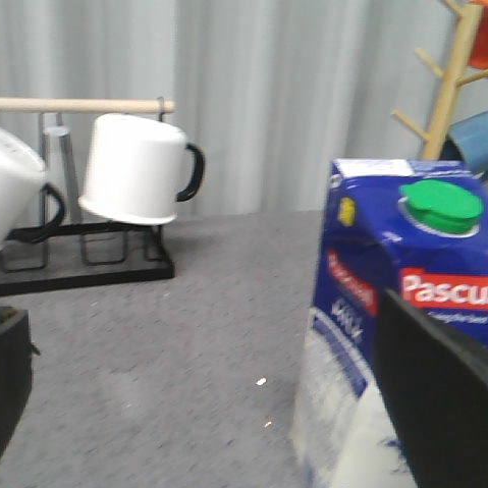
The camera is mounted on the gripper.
the cup near [136, 152] forward separation from the jaw tips along the gripper's axis ... 13 in
L/R offset from the gripper to the cup near [136, 152] ... left by 2 in
distance camera to the milk carton near [414, 228] ... 9 in
L/R of the milk carton near [414, 228] w.r.t. gripper ... right
